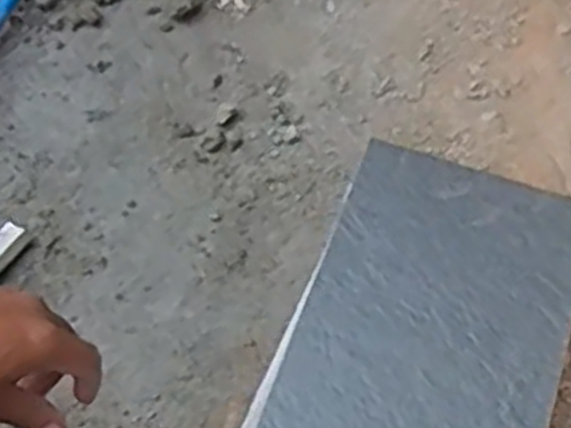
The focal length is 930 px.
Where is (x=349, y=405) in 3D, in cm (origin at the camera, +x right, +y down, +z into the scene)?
(5.2, 15.4, 73.7)

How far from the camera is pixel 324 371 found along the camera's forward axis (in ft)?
2.46

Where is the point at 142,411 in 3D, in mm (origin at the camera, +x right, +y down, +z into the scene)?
(-130, 179, 828)

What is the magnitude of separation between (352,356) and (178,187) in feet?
1.00

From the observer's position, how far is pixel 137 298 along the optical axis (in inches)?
35.27

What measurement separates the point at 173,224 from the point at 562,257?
380mm

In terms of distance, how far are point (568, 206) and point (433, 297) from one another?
15.5cm

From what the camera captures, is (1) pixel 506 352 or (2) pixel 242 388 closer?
(1) pixel 506 352

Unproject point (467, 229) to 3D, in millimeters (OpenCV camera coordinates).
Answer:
(162, 14, 830)

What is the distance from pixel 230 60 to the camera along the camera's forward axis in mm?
1050

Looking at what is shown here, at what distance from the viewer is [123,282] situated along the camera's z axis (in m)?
0.91

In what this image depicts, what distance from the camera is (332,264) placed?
805 mm

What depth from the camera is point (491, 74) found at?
1030 mm

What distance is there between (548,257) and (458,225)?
8.3cm

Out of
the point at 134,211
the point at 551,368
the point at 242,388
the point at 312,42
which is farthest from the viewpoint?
the point at 312,42

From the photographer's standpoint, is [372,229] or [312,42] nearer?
[372,229]

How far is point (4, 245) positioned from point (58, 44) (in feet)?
0.89

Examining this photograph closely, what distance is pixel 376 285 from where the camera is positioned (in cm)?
79.7

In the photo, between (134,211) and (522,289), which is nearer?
(522,289)

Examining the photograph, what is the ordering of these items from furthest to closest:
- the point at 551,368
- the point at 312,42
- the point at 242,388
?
the point at 312,42
the point at 242,388
the point at 551,368

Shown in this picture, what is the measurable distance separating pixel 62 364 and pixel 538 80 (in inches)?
27.09

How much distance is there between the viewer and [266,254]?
0.92m

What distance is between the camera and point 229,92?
3.373 ft
